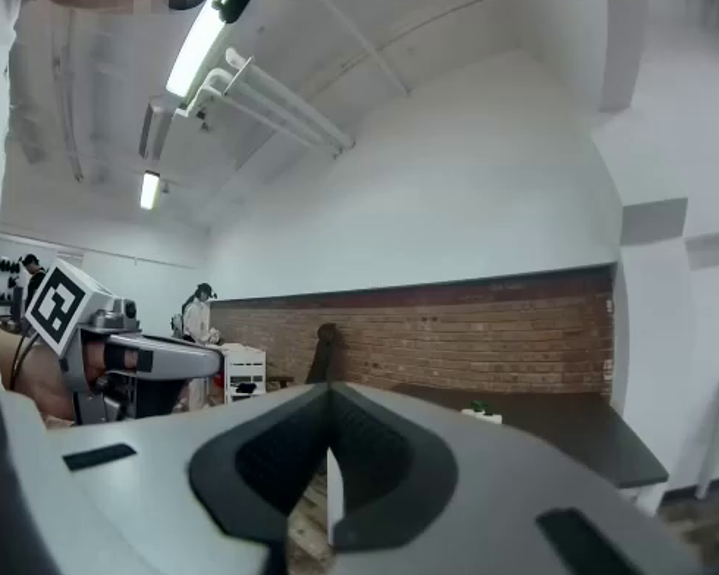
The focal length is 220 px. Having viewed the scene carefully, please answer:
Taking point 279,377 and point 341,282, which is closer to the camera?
point 341,282

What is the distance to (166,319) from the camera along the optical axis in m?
3.411

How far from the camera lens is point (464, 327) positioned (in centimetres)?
134.1

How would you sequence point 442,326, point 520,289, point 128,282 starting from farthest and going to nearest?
1. point 128,282
2. point 442,326
3. point 520,289

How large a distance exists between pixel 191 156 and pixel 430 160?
7.580 feet

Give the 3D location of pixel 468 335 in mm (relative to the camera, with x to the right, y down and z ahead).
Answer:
(680, 296, 1320)

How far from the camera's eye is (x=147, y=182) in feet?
6.596

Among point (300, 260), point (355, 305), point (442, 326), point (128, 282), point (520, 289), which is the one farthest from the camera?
point (128, 282)

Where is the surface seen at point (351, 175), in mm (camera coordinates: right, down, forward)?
(-56, -1000, 1839)

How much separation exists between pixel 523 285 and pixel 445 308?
49.3 cm

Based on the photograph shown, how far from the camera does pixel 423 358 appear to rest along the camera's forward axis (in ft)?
4.810

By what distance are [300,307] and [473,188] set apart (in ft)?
6.123

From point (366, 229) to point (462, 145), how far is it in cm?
91.0

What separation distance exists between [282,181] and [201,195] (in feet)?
5.577

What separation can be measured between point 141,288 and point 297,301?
11.686 ft

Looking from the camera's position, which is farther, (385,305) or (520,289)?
(385,305)

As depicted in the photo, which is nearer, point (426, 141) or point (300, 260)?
point (426, 141)

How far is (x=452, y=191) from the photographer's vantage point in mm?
1309

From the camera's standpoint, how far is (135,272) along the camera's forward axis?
9.815 feet

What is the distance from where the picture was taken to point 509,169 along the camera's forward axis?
110.2cm

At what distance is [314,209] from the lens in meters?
2.087

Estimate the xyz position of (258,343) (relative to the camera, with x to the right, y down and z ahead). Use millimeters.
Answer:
(-1303, 757, 2680)

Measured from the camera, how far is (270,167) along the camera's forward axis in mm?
2531
